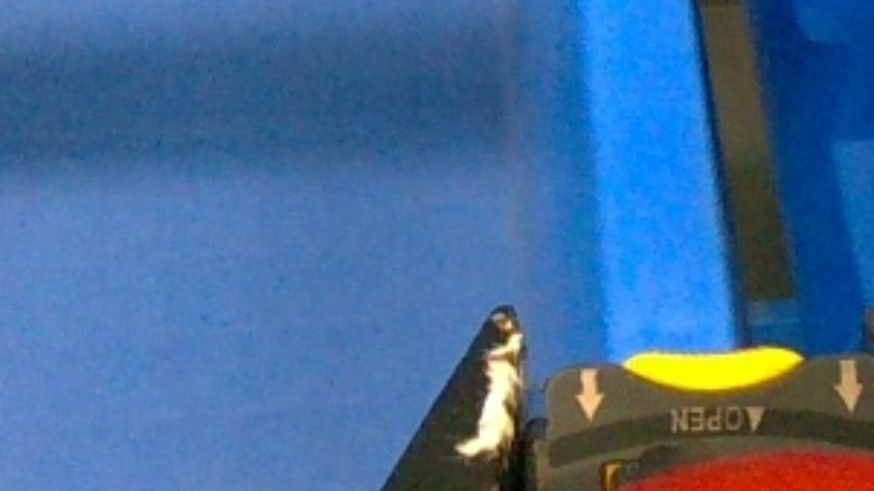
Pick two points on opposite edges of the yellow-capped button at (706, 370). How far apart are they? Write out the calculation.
Real size ≈ 1.2 cm
Opposite edges: (634, 374), (794, 366)
Size in pixels = sqrt((794 - 634)^2 + (374 - 366)^2) = 160 px
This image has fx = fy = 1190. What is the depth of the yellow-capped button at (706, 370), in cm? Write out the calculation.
Distance = focal length * real size / size in pixels = 1190 * 1.2 / 160 = 8.9 cm
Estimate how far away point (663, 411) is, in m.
0.086
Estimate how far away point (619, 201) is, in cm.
14.6
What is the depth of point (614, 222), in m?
0.144
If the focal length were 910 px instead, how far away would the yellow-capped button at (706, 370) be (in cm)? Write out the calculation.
Distance = focal length * real size / size in pixels = 910 * 1.2 / 160 = 6.8 cm
